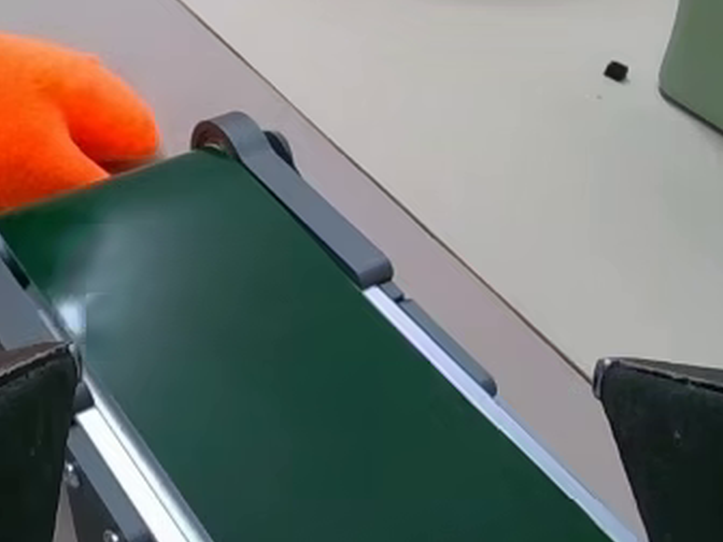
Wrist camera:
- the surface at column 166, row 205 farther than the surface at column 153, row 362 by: 0.048 m
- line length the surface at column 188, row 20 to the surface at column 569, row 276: 0.267 m
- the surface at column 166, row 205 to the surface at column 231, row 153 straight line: 0.034 m
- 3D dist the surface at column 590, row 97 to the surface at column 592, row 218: 0.108 m
